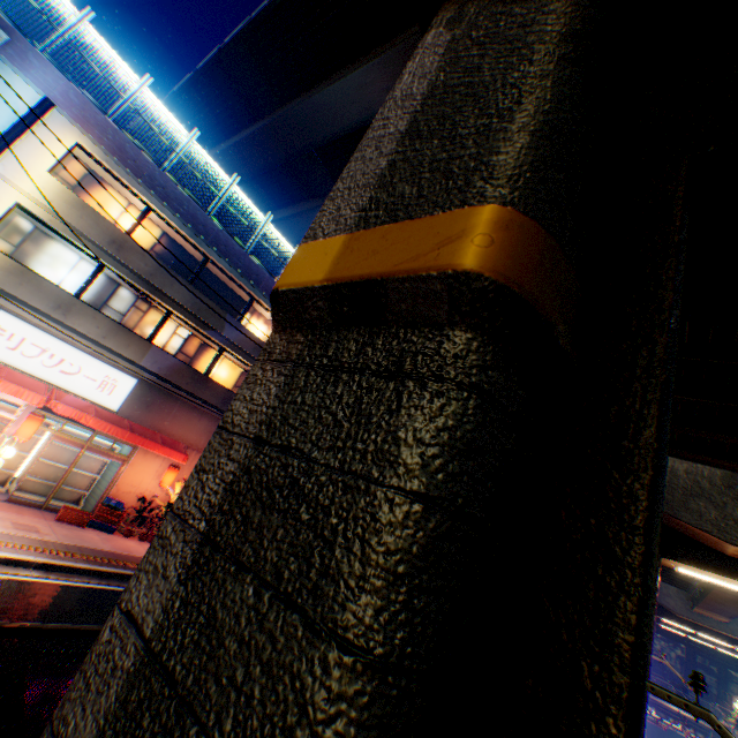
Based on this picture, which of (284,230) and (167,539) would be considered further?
(284,230)

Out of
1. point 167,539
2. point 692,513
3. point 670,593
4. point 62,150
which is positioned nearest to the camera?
point 167,539

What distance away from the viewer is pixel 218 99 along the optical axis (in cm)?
2683

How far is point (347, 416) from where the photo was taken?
54.3 inches

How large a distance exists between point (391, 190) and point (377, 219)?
0.67ft

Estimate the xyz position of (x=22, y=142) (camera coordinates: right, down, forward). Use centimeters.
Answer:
(-1081, -707, 1152)

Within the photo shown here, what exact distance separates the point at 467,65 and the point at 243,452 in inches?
97.6

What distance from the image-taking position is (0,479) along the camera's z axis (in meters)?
13.1

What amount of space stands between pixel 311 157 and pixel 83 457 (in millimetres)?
24143

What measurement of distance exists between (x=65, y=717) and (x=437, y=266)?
2144 millimetres

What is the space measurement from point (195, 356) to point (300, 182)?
66.3 feet

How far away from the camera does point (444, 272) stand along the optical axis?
4.39 ft

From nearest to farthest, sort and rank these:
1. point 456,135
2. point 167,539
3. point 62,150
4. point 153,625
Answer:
point 153,625, point 167,539, point 456,135, point 62,150

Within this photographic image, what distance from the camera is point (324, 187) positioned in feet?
97.1

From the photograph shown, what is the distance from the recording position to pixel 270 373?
5.92 feet

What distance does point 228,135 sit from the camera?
95.9 feet

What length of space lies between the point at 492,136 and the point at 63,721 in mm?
2849

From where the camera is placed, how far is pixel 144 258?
14.5m

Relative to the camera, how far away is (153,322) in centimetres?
1582

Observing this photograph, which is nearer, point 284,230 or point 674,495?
point 674,495

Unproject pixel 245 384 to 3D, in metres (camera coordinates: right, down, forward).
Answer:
(-0.63, 0.08, 1.88)

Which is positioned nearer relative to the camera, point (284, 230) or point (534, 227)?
point (534, 227)

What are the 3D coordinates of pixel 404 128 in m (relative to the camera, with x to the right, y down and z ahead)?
(0.21, -1.41, 2.17)
